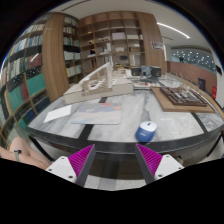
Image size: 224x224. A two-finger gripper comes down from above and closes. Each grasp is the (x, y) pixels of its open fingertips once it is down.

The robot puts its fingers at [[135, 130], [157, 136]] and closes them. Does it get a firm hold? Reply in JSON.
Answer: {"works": true}

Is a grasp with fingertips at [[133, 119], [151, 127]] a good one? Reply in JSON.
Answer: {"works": false, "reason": "finger_hits_object"}

